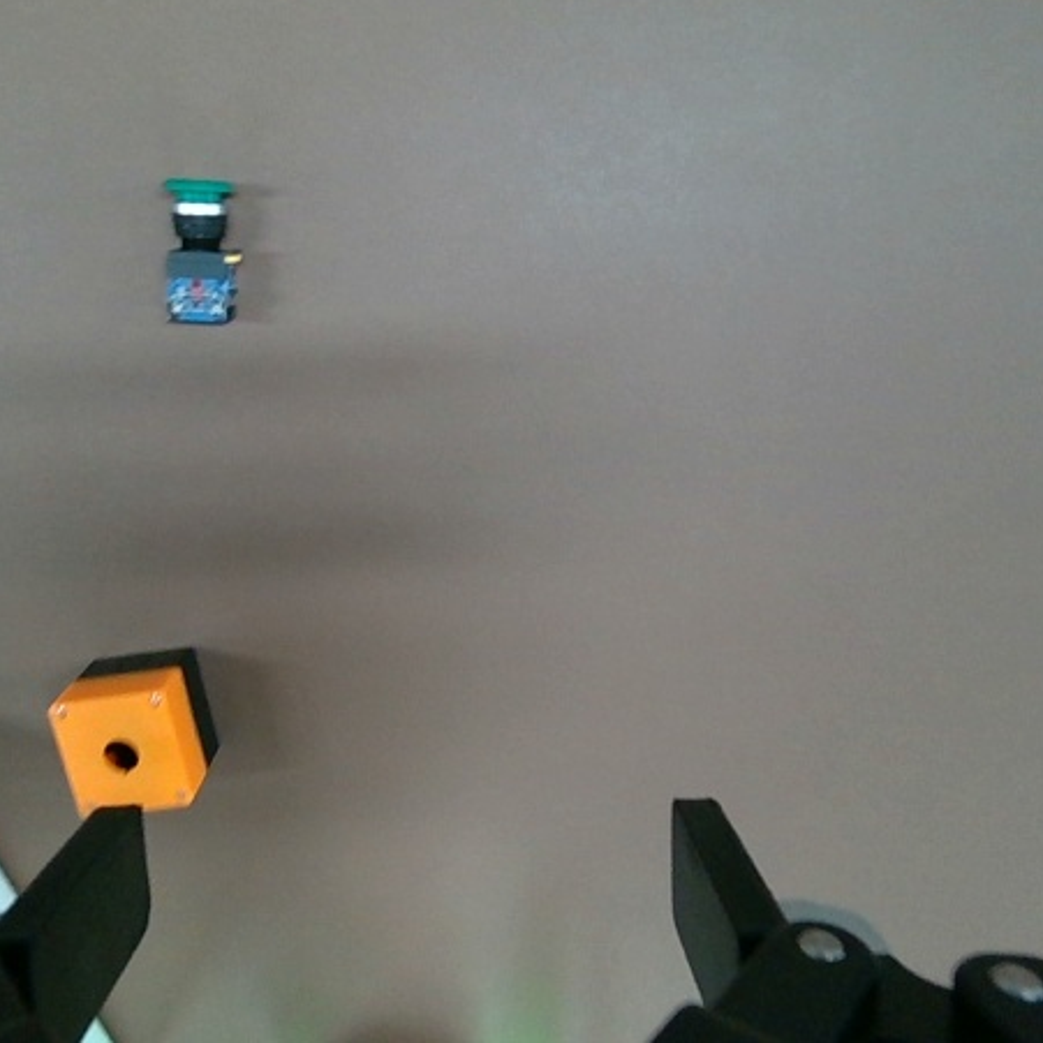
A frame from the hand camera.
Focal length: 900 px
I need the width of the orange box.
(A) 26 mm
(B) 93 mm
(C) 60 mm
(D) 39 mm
(B)
